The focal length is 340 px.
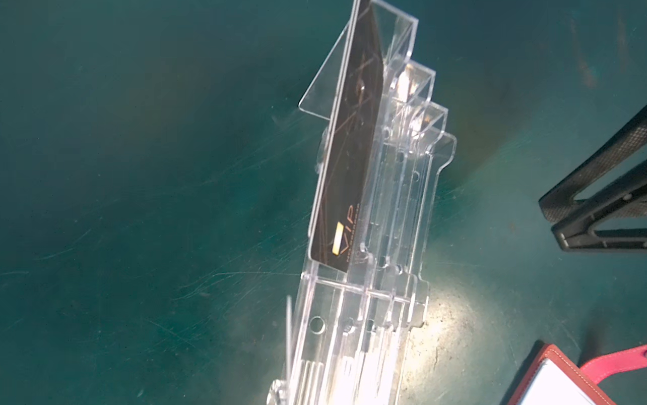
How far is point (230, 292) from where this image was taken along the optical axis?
7.73 inches

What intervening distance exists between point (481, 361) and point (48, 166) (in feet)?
0.994

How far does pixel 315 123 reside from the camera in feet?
0.733

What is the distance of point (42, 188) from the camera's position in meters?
0.168

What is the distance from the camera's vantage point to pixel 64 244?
0.169m

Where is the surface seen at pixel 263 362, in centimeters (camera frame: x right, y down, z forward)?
(-3.8, 9.3, 20.0)

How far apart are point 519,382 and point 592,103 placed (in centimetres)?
21.1

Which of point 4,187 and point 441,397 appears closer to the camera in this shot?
point 4,187

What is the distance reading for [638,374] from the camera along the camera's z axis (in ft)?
0.978

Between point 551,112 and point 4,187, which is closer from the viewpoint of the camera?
point 4,187

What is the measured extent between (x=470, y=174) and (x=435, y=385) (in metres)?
0.142

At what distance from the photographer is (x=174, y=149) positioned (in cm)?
19.3

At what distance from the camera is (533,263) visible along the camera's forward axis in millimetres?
271

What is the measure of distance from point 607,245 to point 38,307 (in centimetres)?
31.7

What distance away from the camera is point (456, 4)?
26.6 centimetres

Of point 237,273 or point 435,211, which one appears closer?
point 237,273

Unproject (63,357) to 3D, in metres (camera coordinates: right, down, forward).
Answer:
(-0.142, 0.079, 0.164)

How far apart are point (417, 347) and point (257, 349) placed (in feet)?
0.363

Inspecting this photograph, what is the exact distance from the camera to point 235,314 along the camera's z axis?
0.196 m

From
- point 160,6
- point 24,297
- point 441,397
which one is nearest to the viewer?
point 24,297

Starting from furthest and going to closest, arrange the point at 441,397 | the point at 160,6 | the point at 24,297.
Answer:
1. the point at 441,397
2. the point at 160,6
3. the point at 24,297

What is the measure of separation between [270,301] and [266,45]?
15.0cm

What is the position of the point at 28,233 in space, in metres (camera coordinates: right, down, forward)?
(-0.159, 0.015, 0.164)
